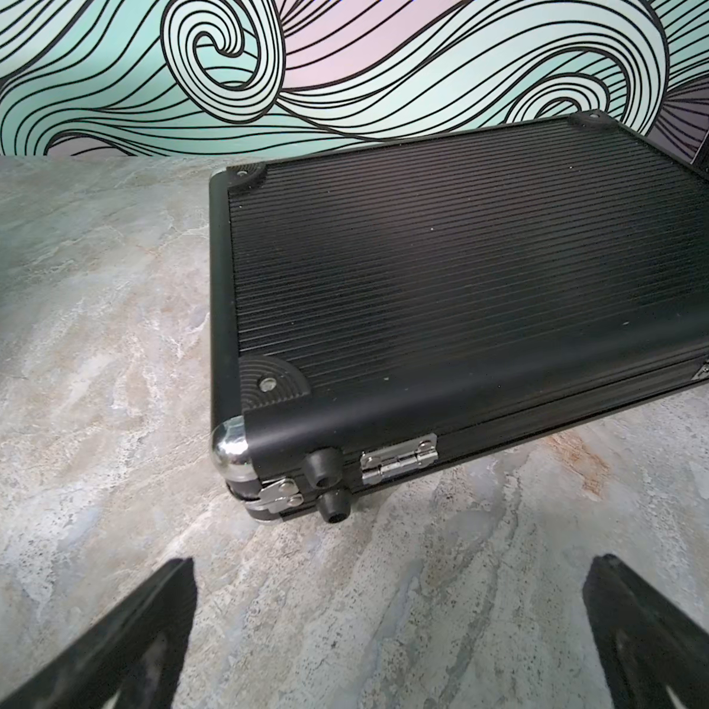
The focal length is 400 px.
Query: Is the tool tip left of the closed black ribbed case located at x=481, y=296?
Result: Yes.
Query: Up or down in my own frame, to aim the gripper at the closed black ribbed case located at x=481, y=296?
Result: up
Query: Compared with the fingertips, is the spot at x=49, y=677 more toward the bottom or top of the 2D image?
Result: Bottom.
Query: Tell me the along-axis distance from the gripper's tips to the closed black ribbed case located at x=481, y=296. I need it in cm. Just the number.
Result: 11.4
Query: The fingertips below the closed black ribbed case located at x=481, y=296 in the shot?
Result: Yes.
